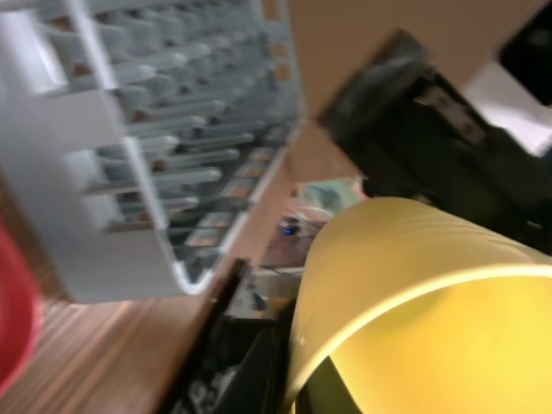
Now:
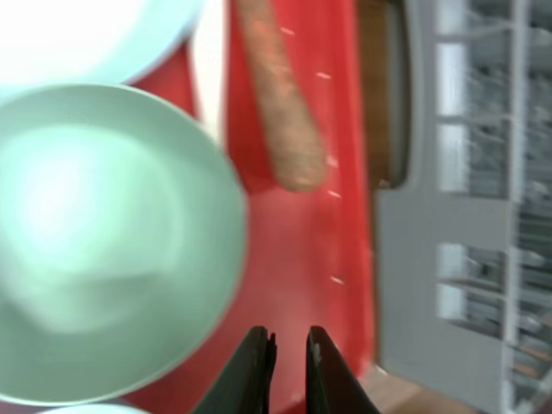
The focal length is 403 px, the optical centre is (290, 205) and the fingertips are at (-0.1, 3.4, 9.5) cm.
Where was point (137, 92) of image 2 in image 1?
out of view
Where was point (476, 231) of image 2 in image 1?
[86, 128]
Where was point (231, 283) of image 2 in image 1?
out of view
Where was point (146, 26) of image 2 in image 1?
out of view
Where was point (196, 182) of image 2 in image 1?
out of view
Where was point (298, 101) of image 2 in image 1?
out of view
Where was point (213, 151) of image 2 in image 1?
out of view
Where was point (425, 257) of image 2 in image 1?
[54, 175]
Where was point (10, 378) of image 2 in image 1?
out of view
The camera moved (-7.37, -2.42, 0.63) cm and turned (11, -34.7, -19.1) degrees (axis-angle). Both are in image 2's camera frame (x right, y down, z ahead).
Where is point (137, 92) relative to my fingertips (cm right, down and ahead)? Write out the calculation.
Same point in image 1: out of view, so can't triangulate
Depth by eye: about 14.9 cm
Right of the camera = (x - centre x) * depth / focal length = (137 - 290) * 14.9 / 403 = -5.7 cm
Down from the camera = (y - centre y) * depth / focal length = (92 - 205) * 14.9 / 403 = -4.2 cm
From the fingertips = (right, down, depth) - fingertips = (-5.7, -4.2, 14.9) - (-0.1, 3.4, 9.5) = (-5.6, -7.6, 5.4) cm
Between the fingers? no
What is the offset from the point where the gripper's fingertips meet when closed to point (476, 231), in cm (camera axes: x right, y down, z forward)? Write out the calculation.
Same point in image 1: (86, 128)
Lens distortion: small
Corrected for the turn = (86, 128) rotated by (-11, 34.7, 19.1) degrees = (363, 194)
Disparity in x = 363 - 476 = -113 px
Pixels from centre = 363 - 290 = 73 px
Depth = (focal length * move right - pixels from centre * move ahead) / disparity = (403 * (-7.37) - 73 * 0.63) / (-113) = (-2970.11 - 45.99) / (-113) = -3016.1 / (-113) = 26.7 cm
Right of the camera = (x - centre x) * depth / focal length = (476 - 290) * 26.7 / 403 = 12.3 cm
Down from the camera = (y - centre y) * depth / focal length = (231 - 205) * 26.7 / 403 = 1.7 cm
From the fingertips = (right, down, depth) - fingertips = (12.3, 1.7, 26.7) - (-0.1, 3.4, 9.5) = (12.4, -1.7, 17.2) cm
Between the fingers? no
